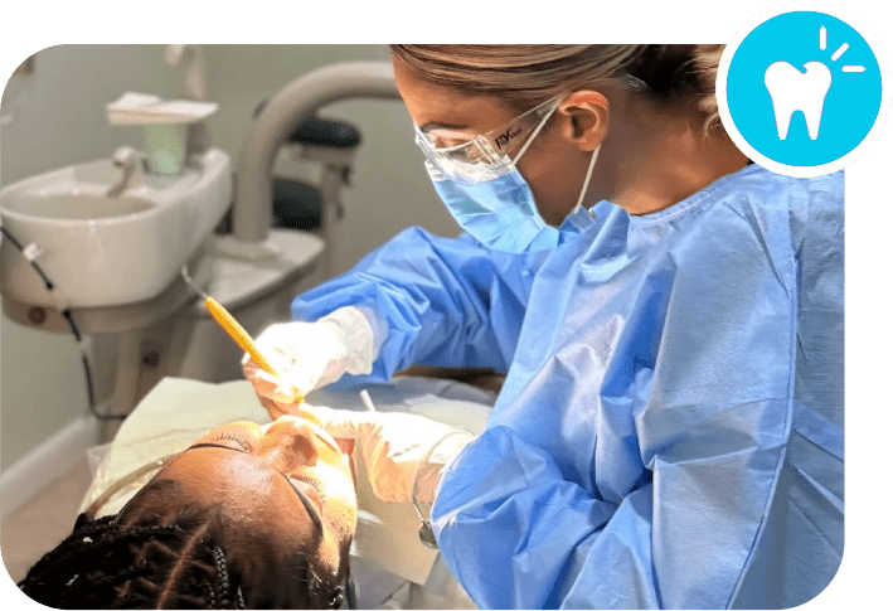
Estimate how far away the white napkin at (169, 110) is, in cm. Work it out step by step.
Opposite edges: (106, 108), (218, 108)
Physical size ~ 18.0 cm
Apparent size = 218 - 106 = 112 px
Focal length ~ 920 px
Depth = focal length * physical size / apparent size = 920 * 18.0 / 112 = 147.9 cm
